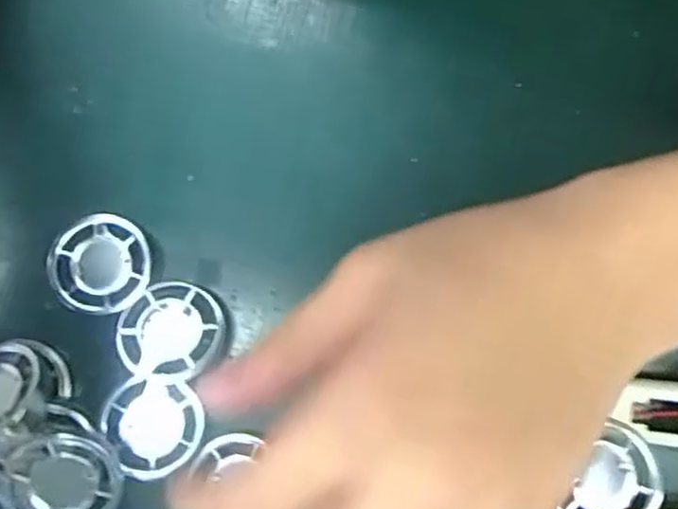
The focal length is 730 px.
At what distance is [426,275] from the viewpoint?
0.186 m

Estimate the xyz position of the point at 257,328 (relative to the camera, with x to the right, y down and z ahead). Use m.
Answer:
(-0.033, 0.030, 0.302)

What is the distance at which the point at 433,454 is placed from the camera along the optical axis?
0.172 meters

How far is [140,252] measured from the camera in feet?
0.981

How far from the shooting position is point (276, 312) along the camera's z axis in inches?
11.89

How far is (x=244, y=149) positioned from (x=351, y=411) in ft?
0.529

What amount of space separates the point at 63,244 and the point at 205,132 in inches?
2.81

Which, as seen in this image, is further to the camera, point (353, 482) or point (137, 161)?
point (137, 161)

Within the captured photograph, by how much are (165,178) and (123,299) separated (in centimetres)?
5.2

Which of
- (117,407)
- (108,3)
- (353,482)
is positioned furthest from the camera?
(108,3)

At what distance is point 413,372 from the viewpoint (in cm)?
17.4

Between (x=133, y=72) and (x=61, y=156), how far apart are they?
1.85 inches

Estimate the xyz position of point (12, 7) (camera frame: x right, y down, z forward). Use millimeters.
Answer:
(-142, -109, 326)

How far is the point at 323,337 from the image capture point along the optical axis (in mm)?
199

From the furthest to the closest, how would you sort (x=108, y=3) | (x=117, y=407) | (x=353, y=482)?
(x=108, y=3) → (x=117, y=407) → (x=353, y=482)

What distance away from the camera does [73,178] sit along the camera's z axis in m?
0.314

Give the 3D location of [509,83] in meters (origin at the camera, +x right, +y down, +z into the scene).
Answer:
(0.074, -0.074, 0.306)

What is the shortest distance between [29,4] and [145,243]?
11.9cm

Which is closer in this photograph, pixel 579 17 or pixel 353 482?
pixel 353 482

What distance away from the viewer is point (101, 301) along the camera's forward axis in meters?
0.295

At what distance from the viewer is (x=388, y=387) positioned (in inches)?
6.86

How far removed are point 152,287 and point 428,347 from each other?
15.2 cm
